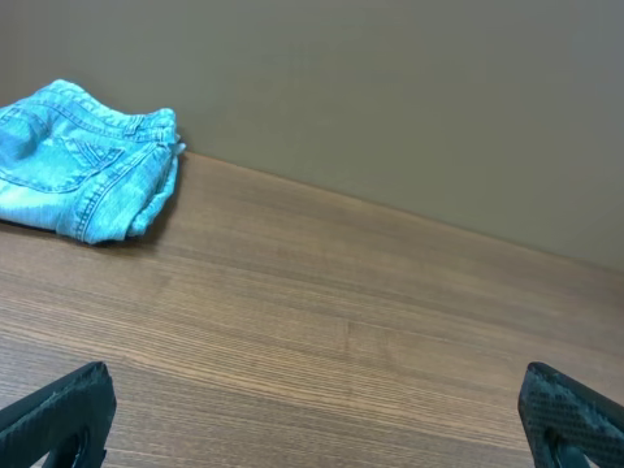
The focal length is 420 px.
The camera sees point (x=363, y=224) at a depth of 56.2 centimetres.
Along the camera's viewing axis, point (x=230, y=389) is 29.3 centimetres out.
Comparing point (x=375, y=157) with point (x=385, y=373), the nearer to the camera is point (x=385, y=373).
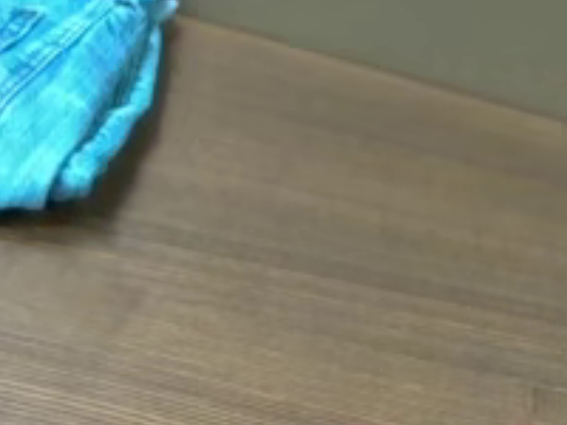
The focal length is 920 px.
The camera sees point (x=378, y=386) at a depth of 36.3 centimetres.
Along the camera's viewing axis, point (x=299, y=148) is 50.0 centimetres out.
Comparing point (x=426, y=140) with point (x=12, y=389), the nearer to the camera is point (x=12, y=389).
